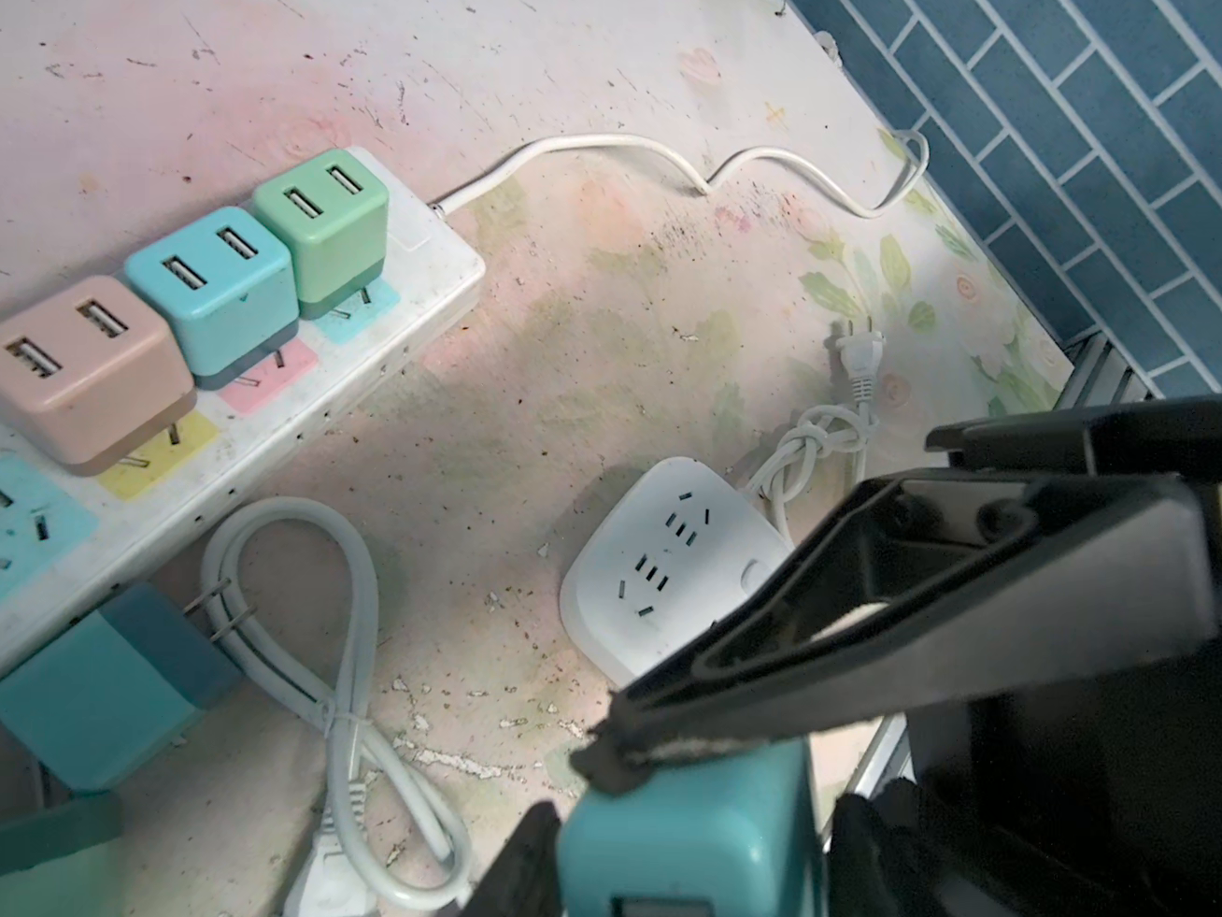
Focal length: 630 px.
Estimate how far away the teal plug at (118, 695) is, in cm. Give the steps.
Physical size ~ 4.4 cm
Opposite edges: (64, 632), (162, 747)
Size in pixels = sqrt((162 - 64)**2 + (747 - 632)**2) = 151 px
Depth = focal length * physical size / size in pixels = 630 * 4.4 / 151 = 18.4 cm
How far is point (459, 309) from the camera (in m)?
0.298
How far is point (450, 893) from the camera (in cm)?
20.6
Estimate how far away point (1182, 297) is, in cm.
55.3
